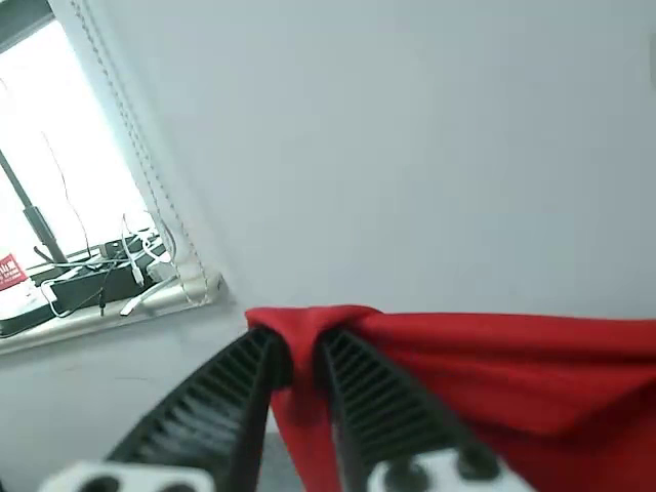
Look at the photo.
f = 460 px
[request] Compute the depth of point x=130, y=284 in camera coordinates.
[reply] ~77.8 centimeters
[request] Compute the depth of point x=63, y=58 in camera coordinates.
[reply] ~77.3 centimeters
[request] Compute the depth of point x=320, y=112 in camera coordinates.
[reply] ~51.8 centimeters
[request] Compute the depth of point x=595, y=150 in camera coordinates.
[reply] ~46.6 centimeters
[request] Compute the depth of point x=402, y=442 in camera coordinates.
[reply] ~8.5 centimeters
